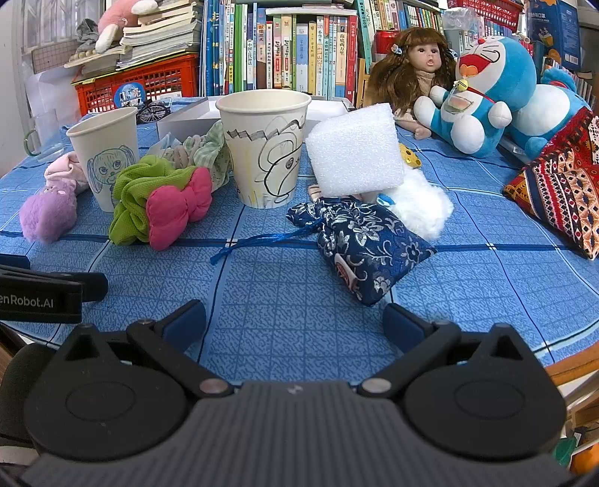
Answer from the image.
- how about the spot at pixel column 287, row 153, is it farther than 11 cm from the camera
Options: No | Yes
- Yes
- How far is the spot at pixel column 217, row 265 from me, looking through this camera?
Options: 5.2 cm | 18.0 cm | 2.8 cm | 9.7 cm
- 18.0 cm
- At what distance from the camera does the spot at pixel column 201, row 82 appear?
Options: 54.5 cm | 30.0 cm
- 54.5 cm
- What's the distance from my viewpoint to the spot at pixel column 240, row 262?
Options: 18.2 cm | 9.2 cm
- 18.2 cm
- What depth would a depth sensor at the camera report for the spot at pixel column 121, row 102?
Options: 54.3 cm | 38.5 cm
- 54.3 cm
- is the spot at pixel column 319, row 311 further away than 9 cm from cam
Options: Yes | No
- Yes
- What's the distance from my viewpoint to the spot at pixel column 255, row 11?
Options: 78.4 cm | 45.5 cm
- 45.5 cm
